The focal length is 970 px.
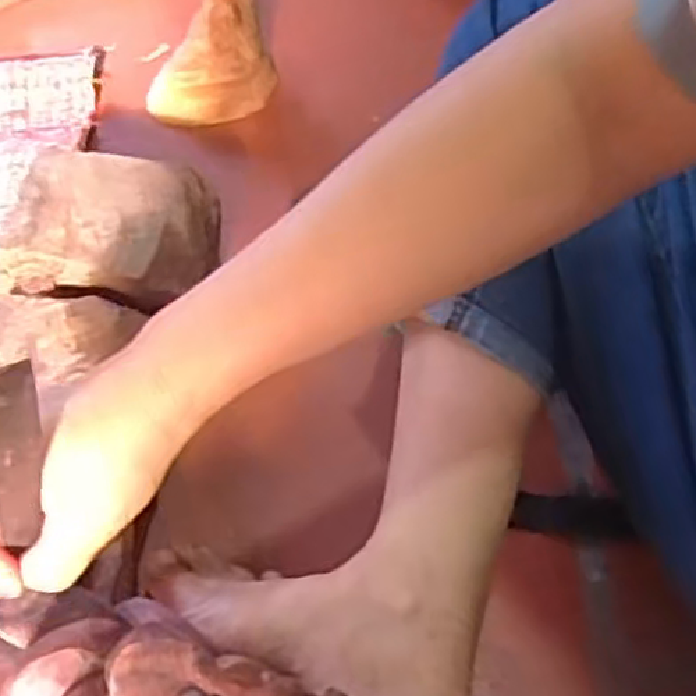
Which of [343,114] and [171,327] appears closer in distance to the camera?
[171,327]

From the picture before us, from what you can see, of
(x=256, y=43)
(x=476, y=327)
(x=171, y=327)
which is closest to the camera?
(x=171, y=327)

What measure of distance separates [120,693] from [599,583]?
0.313 meters

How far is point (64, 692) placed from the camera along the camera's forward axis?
0.427 meters

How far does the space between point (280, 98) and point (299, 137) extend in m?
0.050

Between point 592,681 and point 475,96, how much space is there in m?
0.364

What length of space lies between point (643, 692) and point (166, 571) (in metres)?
0.279

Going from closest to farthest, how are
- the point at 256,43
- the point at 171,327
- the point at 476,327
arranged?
the point at 171,327 < the point at 476,327 < the point at 256,43

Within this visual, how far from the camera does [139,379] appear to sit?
0.368 metres

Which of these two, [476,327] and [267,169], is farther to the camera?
[267,169]

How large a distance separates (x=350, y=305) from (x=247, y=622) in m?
0.208

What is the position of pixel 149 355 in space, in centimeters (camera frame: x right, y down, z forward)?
(-7.8, 0.3, 37.0)

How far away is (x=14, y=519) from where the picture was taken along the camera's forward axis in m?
0.369

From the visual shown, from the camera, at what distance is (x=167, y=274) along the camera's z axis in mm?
613

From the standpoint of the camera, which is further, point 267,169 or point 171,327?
point 267,169

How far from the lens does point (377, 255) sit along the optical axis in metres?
0.379

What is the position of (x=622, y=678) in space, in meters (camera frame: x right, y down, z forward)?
(0.155, 0.190, 0.577)

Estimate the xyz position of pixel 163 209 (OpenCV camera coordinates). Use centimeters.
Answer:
(-12.3, -9.2, 63.0)

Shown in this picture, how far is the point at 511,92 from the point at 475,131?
1.9 centimetres

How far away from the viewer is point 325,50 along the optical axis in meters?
0.860

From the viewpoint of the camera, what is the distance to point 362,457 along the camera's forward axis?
0.626 metres

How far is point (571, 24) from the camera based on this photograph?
14.29 inches

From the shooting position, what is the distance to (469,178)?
37.1 centimetres
